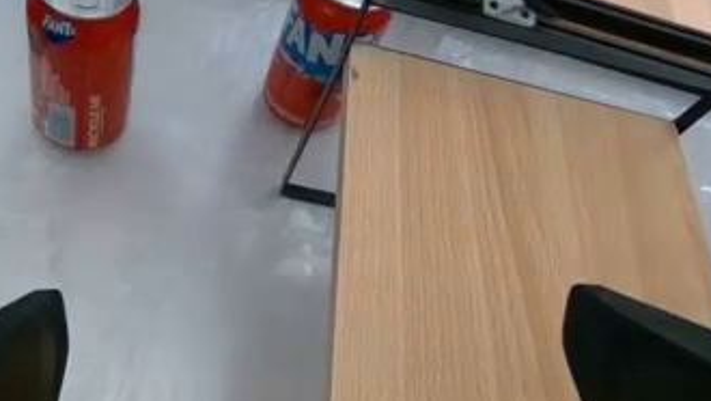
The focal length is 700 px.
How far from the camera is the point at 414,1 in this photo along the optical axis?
2.099 feet

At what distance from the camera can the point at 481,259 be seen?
33.4 cm

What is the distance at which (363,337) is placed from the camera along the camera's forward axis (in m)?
0.292

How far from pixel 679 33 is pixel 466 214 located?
0.494 metres

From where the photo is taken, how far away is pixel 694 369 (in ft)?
0.288

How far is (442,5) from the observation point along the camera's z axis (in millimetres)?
657

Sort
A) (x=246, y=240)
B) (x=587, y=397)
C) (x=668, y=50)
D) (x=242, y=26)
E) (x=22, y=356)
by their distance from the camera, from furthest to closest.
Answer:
1. (x=668, y=50)
2. (x=242, y=26)
3. (x=246, y=240)
4. (x=587, y=397)
5. (x=22, y=356)

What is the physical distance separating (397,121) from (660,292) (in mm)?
151

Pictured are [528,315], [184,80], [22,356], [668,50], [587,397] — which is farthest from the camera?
[668,50]

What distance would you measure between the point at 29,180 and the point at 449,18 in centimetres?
38.7

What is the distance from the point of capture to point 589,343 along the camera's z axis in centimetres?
10.7

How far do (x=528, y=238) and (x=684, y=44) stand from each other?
1.568ft

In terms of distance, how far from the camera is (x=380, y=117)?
1.179ft

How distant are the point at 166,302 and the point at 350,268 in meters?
0.167

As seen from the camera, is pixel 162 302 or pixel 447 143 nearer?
pixel 447 143

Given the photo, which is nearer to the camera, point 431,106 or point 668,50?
point 431,106

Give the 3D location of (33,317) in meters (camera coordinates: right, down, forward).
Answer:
(-0.043, 0.016, 0.087)

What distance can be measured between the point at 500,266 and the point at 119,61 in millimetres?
241

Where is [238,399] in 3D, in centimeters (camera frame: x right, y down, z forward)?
(-7.0, 11.8, 40.7)

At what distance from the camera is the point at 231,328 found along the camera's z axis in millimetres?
430

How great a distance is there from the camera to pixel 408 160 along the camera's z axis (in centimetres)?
35.1

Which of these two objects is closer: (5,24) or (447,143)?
(447,143)

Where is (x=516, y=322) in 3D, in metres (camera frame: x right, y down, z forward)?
(0.069, 0.054, 0.323)
